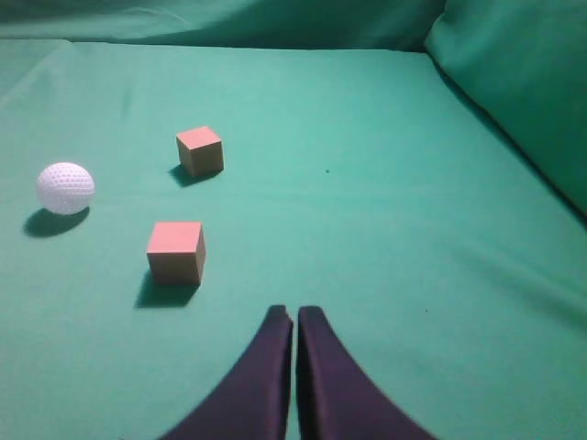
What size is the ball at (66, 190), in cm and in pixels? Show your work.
Actual span ≈ 3.8 cm
Opposite edges: (66, 162), (66, 214)
Apparent span = 214 - 162 = 52 px
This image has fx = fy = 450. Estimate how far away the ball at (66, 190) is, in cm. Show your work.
Distance from the camera = focal length * actual span / apparent span = 450 * 3.8 / 52 = 32.9 cm
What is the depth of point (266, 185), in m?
0.38
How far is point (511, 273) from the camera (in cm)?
30.7
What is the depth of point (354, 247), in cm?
32.4
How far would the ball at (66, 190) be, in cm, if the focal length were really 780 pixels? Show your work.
Distance from the camera = focal length * actual span / apparent span = 780 * 3.8 / 52 = 57.0 cm
